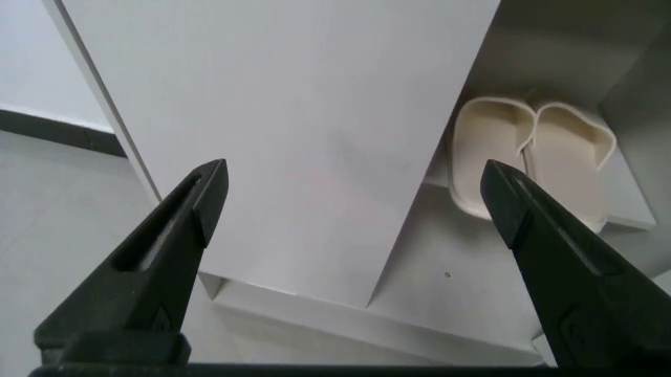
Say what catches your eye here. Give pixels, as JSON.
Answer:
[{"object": "cream foam slippers", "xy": [529, 157]}]

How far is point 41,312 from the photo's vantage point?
1.890ft

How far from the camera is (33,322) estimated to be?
565 mm
